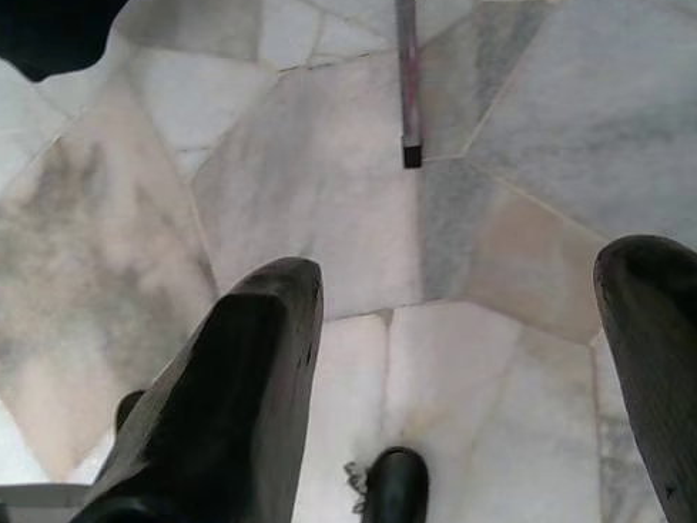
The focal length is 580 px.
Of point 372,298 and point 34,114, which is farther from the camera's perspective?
point 34,114

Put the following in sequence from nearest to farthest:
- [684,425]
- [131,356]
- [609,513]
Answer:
1. [684,425]
2. [609,513]
3. [131,356]

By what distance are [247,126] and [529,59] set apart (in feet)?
1.166

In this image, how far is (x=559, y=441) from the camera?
63.2 centimetres

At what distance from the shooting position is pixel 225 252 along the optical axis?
27.98 inches

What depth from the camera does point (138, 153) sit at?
2.431 ft

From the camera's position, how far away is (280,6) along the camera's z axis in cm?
73.9

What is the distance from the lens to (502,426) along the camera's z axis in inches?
25.31

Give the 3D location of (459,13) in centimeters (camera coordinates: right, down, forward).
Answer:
(13.8, -30.7, 70.5)

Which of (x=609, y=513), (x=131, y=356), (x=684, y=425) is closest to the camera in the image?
(x=684, y=425)

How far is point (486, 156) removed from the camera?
2.229 feet

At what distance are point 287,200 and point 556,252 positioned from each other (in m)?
0.325

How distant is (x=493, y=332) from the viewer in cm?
65.6

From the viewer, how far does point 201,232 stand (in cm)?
71.8

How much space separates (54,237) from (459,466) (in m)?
0.567

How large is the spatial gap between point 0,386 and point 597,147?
78.1 centimetres

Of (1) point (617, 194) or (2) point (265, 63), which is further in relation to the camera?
(2) point (265, 63)

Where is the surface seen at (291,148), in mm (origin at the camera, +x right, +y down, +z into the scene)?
(-69, -138, 714)

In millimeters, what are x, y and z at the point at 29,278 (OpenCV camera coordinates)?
(-399, 21, 745)

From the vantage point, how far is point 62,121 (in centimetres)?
76.2

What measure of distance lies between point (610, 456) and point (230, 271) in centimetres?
48.5

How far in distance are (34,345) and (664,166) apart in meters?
0.790

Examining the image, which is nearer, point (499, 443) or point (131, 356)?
point (499, 443)
